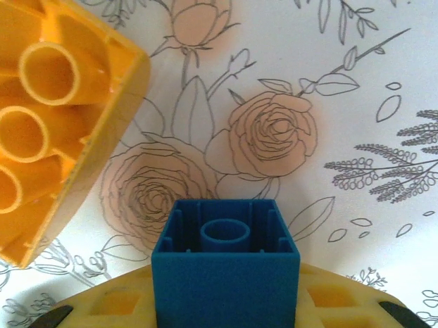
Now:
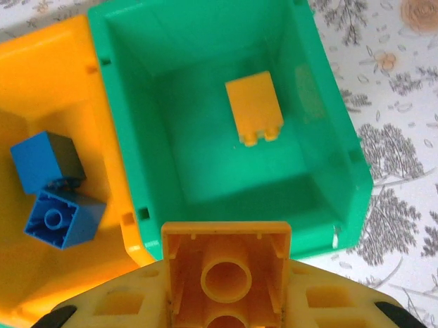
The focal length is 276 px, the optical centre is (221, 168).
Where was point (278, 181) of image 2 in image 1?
out of view
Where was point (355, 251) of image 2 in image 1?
out of view
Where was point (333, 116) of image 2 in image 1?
out of view
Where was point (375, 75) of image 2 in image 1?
out of view
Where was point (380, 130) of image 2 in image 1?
out of view
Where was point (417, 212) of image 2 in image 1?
out of view
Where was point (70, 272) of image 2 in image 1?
out of view
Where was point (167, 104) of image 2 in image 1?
out of view
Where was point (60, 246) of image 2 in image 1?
out of view
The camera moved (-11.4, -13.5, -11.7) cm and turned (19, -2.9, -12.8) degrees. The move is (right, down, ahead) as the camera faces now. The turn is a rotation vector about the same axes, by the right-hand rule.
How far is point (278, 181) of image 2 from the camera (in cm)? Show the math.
Match in image 1: out of view, so can't triangulate
Depth by eye ≈ 21.3 cm
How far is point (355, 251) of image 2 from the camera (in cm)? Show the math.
Match in image 1: out of view, so can't triangulate
Depth by eye ≈ 20.8 cm
